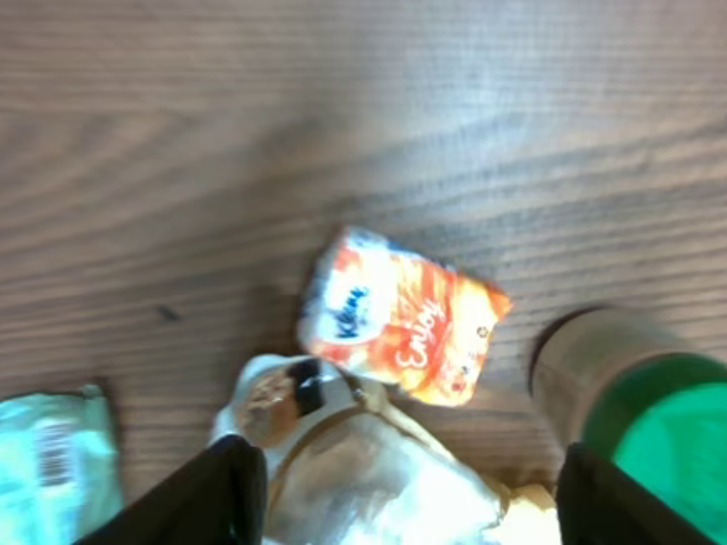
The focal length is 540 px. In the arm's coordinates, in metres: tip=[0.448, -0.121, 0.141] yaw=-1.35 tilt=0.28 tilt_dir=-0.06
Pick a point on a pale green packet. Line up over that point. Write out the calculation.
Pale green packet: pixel (15, 460)
Spot straight below the gripper: (379, 305)
Error right in the image ≈ -0.146 m
Error up in the image ≈ -0.065 m
Image right, in the arm's axes = (cos(yaw), sin(yaw)) = (cos(-1.35), sin(-1.35)) = (0.219, -0.976)
Image up, in the arm's axes = (-sin(yaw), cos(yaw)) = (0.976, 0.219)
Move = error right × image right + error up × image up = -0.146 × (0.219, -0.976) + (-0.065) × (0.976, 0.219) = (-0.095, 0.128) m
Target = tip + move = (0.448, -0.121) + (-0.095, 0.128) = (0.353, 0.007) m
Distance to move = √((-0.095)² + 0.128²) = 0.159 m
Lined up already (within 0.02 m)? 0.159 ≥ 0.02, so no
